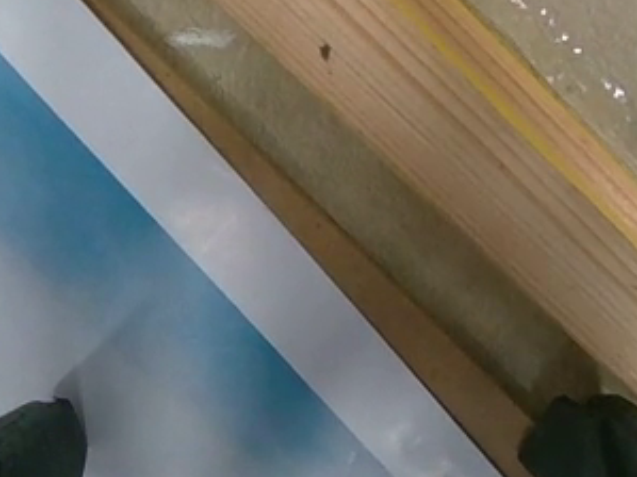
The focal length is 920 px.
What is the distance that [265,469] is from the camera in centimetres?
15.5

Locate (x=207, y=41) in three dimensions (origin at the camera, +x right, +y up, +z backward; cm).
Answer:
(-1.6, 2.8, -13.2)

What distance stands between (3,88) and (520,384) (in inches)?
3.56

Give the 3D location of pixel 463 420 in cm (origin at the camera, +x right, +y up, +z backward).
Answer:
(2.4, -3.0, -14.8)

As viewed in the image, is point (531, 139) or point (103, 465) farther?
point (103, 465)

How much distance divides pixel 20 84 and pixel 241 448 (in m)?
0.067

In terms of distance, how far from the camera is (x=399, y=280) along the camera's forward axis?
0.465 feet

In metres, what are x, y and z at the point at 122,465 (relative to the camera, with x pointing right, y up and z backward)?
(-0.033, -0.039, -0.157)

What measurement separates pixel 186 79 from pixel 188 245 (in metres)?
0.025

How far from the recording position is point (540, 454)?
0.145 meters

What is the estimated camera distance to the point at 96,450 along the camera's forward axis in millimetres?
156

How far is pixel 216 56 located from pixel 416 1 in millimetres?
30

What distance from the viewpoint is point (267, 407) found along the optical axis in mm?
151

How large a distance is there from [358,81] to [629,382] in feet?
0.210

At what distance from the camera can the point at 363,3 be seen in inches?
5.04

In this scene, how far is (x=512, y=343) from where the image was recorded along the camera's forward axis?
0.143 meters

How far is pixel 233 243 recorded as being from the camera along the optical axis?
14.1cm

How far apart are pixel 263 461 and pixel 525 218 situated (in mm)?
60

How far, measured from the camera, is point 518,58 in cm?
12.9
